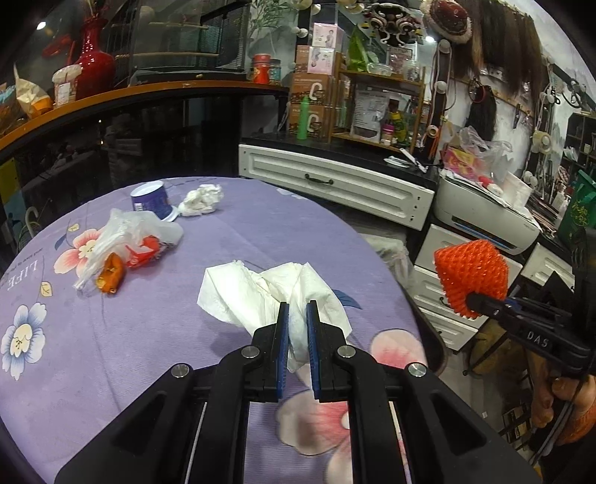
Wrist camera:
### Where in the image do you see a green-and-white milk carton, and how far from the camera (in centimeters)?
I don't see the green-and-white milk carton anywhere in the frame.

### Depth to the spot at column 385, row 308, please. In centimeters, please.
around 24 centimetres

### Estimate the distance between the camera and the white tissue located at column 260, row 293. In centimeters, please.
around 14 centimetres

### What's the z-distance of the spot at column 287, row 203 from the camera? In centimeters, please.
around 42 centimetres

